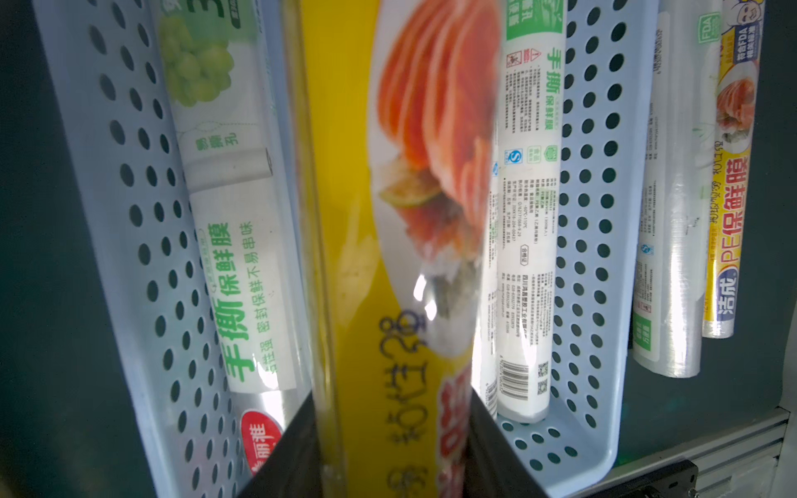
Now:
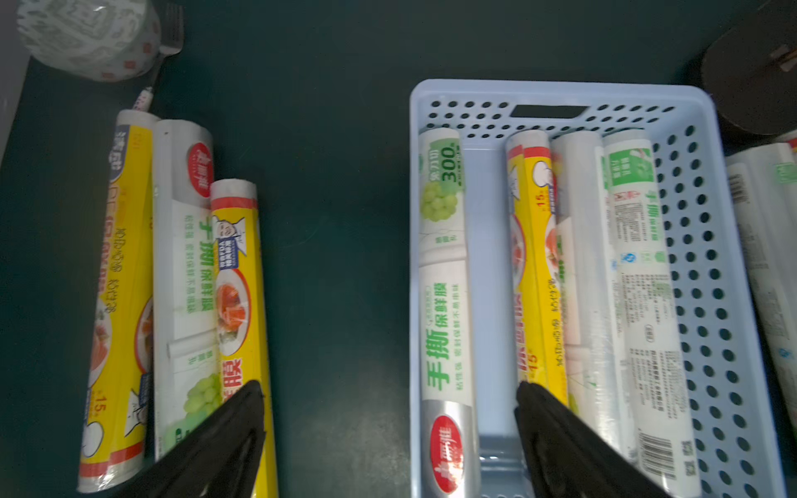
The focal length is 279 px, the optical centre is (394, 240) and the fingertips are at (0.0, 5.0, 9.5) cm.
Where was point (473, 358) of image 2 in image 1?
[293, 325]
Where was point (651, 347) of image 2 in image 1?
[524, 271]
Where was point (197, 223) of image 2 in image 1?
out of view
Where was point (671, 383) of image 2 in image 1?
[538, 308]
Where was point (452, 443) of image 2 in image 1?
[269, 440]
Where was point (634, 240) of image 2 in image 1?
[523, 131]
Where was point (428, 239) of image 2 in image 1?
[184, 143]
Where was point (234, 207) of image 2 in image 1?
out of view
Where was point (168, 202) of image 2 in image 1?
out of view
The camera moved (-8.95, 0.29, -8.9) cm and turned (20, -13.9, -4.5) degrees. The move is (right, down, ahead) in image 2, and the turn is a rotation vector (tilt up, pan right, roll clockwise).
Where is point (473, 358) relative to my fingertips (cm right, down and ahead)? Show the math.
In image 1: (293, 325)
Lens distortion: small
Corrected for the turn = (293, 325) rotated by (-20, 13.9, 4.5) degrees = (343, 432)
Parallax in x = 343 - 473 = -130 px
Pixels from centre = 343 - 394 = -51 px
Depth = (focal length * move right - pixels from centre * move ahead) / parallax = (279 * (-8.95) - (-51) * (-8.9)) / (-130) = (-2497.05 - 453.9) / (-130) = -2950.95 / (-130) = 22.7 cm
Right of the camera ≈ 6.4 cm
Down from the camera ≈ 9.0 cm
From the fingertips = (right, down, depth) - fingertips = (6.4, 9.0, 22.7) - (0.0, 5.0, 9.5) = (6.4, 4.0, 13.2) cm
Would the fingertips close on that exact spot? no
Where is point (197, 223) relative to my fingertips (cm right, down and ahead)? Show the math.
In image 1: out of view, so can't triangulate
Estimated depth ≈ 25.3 cm
Right of the camera = (x - centre x) * depth / focal length = (197 - 394) * 25.3 / 279 = -17.9 cm
Down from the camera = (y - centre y) * depth / focal length = (223 - 240) * 25.3 / 279 = -1.5 cm
From the fingertips = (right, down, depth) - fingertips = (-17.9, -1.5, 25.3) - (0.0, 5.0, 9.5) = (-17.9, -6.5, 15.8) cm
Would the fingertips close on that exact spot? no
